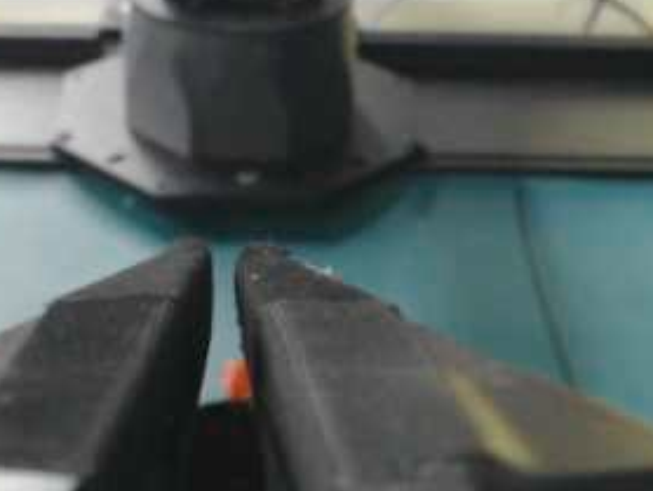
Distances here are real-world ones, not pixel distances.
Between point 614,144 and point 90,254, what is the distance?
0.315 meters

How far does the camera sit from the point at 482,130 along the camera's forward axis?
0.871 m

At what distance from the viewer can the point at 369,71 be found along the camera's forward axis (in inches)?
34.89

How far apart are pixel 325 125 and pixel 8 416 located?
2.297 ft

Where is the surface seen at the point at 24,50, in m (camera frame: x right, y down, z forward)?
(-0.195, -0.126, 0.949)

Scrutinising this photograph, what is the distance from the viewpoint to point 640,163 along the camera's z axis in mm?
840

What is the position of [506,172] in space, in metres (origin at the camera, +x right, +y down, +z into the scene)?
(0.101, -0.041, 0.833)

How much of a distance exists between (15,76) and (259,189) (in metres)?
0.257

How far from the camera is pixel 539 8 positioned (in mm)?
1139

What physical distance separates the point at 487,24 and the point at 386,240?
0.426 metres

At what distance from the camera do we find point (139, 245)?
0.751 m

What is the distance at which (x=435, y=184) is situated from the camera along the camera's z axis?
2.683 feet

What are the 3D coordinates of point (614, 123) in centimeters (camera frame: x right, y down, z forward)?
(17.2, -7.3, 88.8)

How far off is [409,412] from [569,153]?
781 millimetres

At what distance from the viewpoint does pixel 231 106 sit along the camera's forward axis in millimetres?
747

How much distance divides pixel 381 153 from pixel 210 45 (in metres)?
0.121

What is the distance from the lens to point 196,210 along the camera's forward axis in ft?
2.494

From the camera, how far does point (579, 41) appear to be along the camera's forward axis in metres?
0.950
